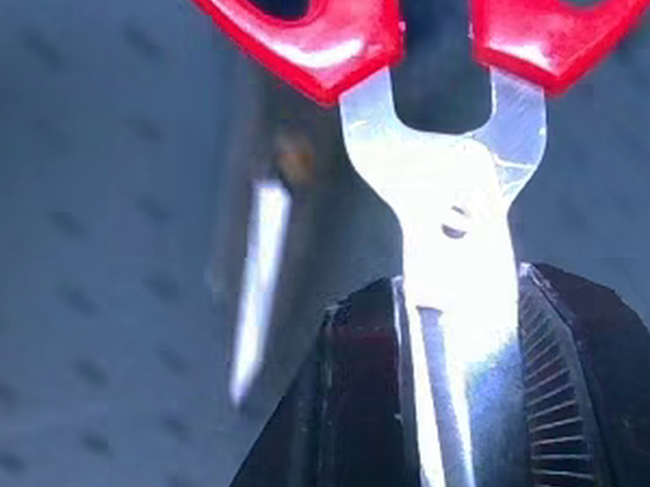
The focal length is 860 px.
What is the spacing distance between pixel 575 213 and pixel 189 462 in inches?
6.33

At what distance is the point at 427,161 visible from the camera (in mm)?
105

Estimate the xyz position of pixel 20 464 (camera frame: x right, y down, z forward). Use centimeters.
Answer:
(-9.3, 6.8, 27.1)

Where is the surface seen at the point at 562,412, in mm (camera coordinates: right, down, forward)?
(22, 16, 80)

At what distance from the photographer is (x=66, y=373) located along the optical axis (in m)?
0.265

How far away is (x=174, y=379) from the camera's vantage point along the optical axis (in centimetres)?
27.7

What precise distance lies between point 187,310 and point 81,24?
9.1 centimetres

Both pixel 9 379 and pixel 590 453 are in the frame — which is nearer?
pixel 590 453

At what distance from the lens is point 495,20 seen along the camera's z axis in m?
0.105

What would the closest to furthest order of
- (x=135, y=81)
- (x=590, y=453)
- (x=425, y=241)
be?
(x=590, y=453), (x=425, y=241), (x=135, y=81)

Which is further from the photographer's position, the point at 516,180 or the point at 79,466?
the point at 79,466

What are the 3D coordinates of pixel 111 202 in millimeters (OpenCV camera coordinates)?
(-61, -12, 249)

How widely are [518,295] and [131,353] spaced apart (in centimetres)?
18.8

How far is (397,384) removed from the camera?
77mm

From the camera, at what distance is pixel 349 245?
27.7 centimetres

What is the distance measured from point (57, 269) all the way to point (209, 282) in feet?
0.146

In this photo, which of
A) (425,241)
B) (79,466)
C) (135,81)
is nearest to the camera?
(425,241)

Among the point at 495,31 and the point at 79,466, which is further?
the point at 79,466

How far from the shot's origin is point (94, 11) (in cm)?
22.8

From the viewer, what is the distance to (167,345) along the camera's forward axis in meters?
0.272

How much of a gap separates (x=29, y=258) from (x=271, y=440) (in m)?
0.189

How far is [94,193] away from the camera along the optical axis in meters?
0.246

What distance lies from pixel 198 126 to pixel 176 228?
0.032m
